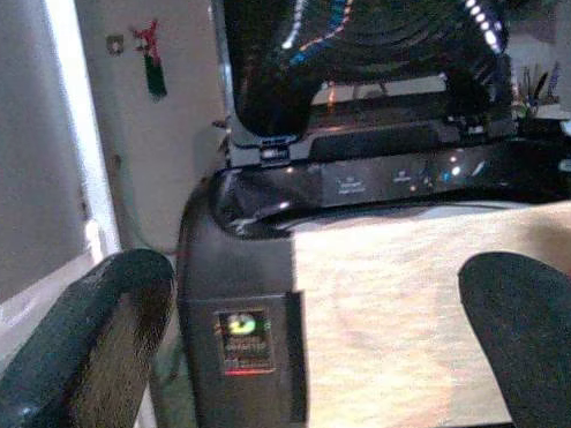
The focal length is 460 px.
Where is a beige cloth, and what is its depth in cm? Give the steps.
Pixel: (399, 370)
Edges: (452, 217), (470, 424)
Size in pixels = √((470 − 452)² + (424 − 217)²) = 208 px
Actual size ≈ 18.6 cm
Distance = focal length × actual size / size in pixels = 460 × 18.6 / 208 = 41.1 cm
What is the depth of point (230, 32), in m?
0.677
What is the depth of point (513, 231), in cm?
39.9
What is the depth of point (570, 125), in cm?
58.4
